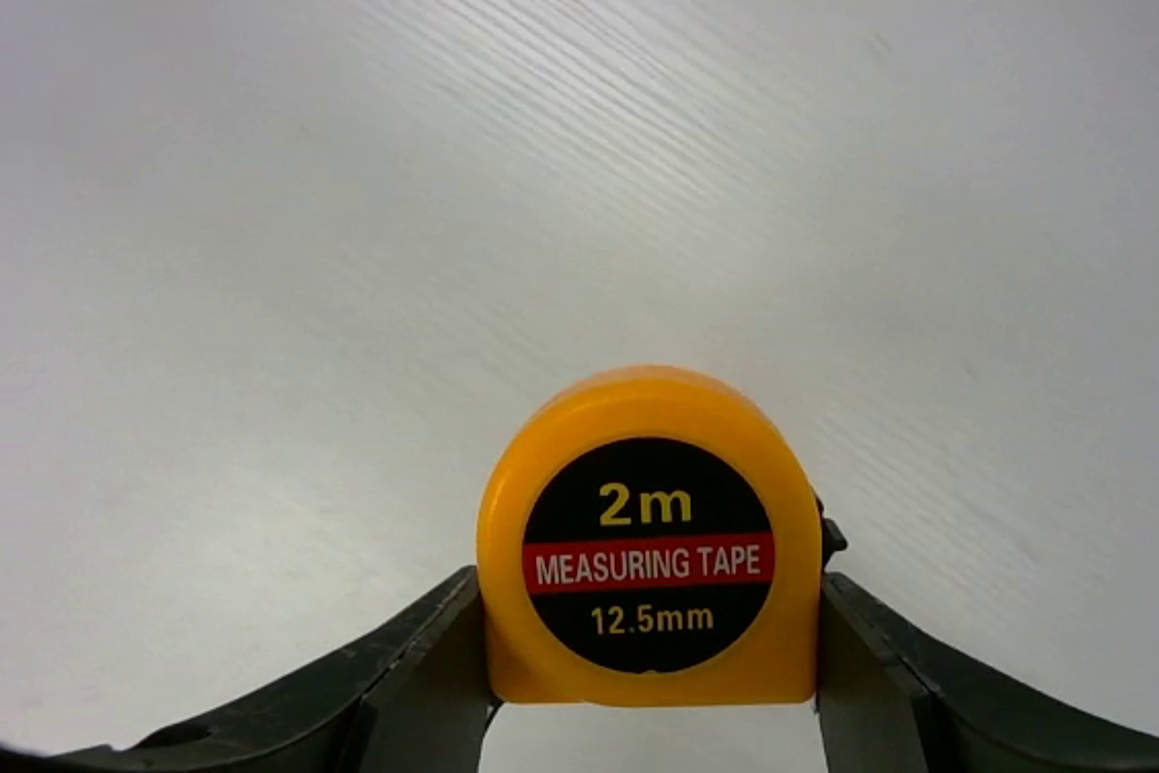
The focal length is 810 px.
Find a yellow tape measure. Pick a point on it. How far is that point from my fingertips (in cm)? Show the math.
Where the fingertips would meet: at (650, 587), depth ~ 14.9 cm
Yellow tape measure: at (650, 549), depth ~ 12.7 cm
Forward = object depth - fingertip depth = 12.7 - 14.9 = -2.2 cm
Right of the fingertips ~ 0.0 cm
Down from the fingertips ~ -0.9 cm
Total distance = sqrt(forward**2 + right**2 + down**2) = sqrt((-2.2)**2 + 0.0**2 + (-0.9)**2) = 2.4 cm
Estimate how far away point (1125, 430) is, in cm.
22.4
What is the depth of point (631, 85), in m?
0.22
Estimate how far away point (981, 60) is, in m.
0.21
